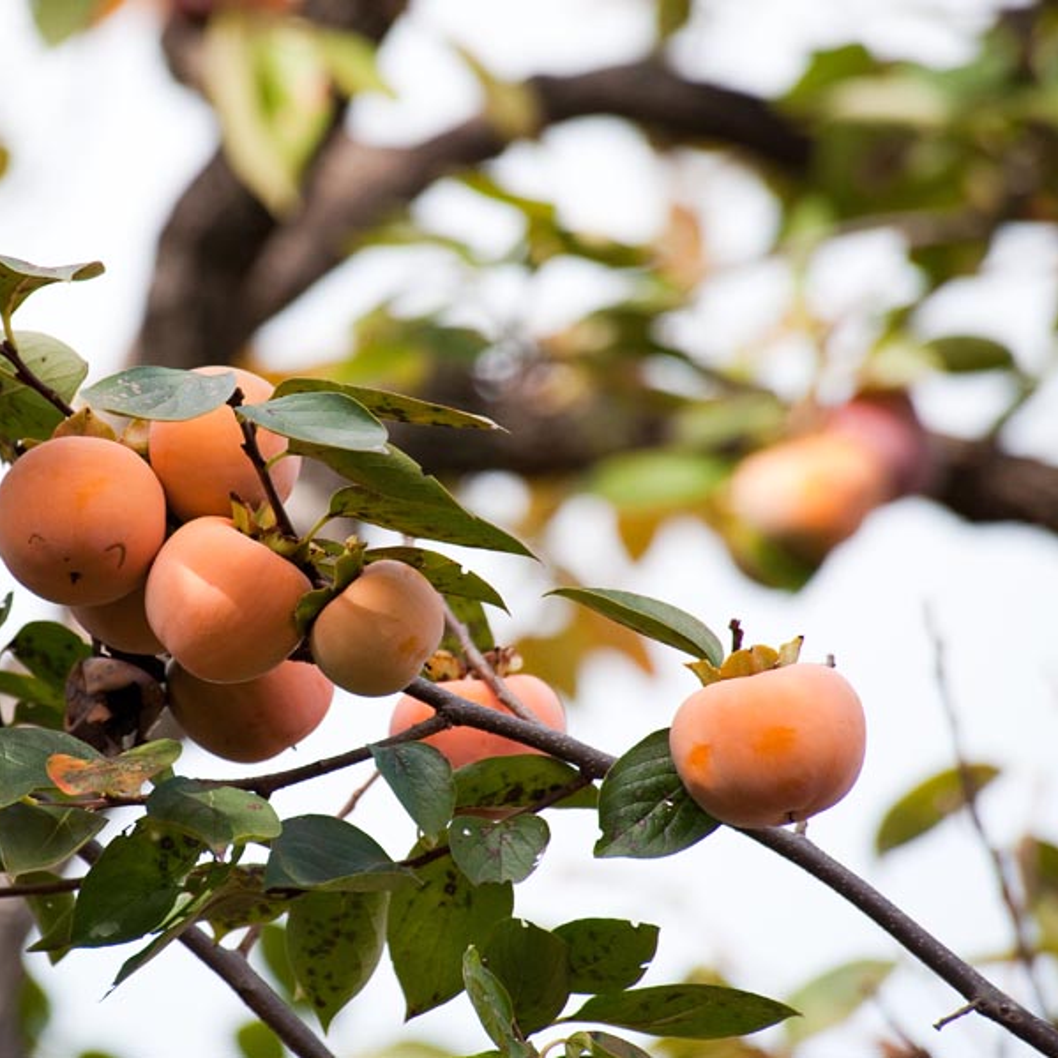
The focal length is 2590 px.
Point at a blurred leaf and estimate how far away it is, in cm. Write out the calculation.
Position in the image: (684, 1011)
Endpoints: (566, 1018), (795, 1012)
Apparent size = sqrt((795 - 566)**2 + (1018 - 1012)**2) = 229 px
Physical size ~ 7.4 cm
Distance = focal length * physical size / apparent size = 2590 * 7.4 / 229 = 83.7 cm
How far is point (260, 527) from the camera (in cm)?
84.0
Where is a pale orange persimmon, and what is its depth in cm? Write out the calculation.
Position in the image: (770, 744)
Endpoints: (675, 767), (864, 723)
Apparent size = sqrt((864 - 675)**2 + (767 - 723)**2) = 194 px
Physical size ~ 6.1 cm
Distance = focal length * physical size / apparent size = 2590 * 6.1 / 194 = 81.4 cm
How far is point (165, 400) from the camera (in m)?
0.790
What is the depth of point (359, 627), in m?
0.804
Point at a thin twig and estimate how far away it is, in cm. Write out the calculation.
Position in the image: (977, 818)
Endpoints: (924, 606), (1041, 1009)
Apparent size = sqrt((1041 - 924)**2 + (1009 - 606)**2) = 420 px
Physical size ~ 17.5 cm
Distance = focal length * physical size / apparent size = 2590 * 17.5 / 420 = 107.9 cm
